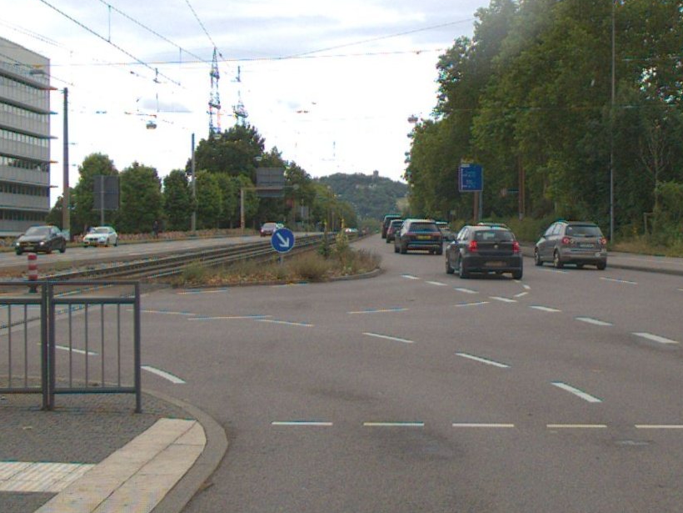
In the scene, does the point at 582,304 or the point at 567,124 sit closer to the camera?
the point at 582,304

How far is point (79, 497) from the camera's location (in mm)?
7731

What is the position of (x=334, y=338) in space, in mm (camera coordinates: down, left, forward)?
(1070, 89, 18639)

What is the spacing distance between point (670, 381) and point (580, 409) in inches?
98.2

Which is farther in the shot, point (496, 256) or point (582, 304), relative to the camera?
point (496, 256)

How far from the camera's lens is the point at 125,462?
887 centimetres

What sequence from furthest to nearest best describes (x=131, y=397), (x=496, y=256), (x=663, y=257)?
(x=663, y=257) → (x=496, y=256) → (x=131, y=397)

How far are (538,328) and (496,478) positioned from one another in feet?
38.8

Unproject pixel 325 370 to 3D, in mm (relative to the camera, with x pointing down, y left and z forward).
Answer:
(1168, 174, 14492)

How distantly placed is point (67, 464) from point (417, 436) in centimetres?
265

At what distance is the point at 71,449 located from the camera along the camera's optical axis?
935cm

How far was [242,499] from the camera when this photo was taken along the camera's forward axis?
310 inches

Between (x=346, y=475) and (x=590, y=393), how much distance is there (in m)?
4.68

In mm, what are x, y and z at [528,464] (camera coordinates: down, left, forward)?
(1333, -1260, 9012)

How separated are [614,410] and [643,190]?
172 feet

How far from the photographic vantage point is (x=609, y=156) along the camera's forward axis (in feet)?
224

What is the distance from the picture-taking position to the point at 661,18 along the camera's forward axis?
6552cm

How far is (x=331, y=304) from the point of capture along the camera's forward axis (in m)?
25.7

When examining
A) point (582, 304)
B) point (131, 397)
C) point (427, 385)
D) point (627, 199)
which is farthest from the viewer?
point (627, 199)

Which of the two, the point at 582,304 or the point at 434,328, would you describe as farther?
the point at 582,304

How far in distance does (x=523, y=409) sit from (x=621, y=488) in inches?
138

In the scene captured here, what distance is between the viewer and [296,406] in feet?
38.5

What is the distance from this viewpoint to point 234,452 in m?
9.52
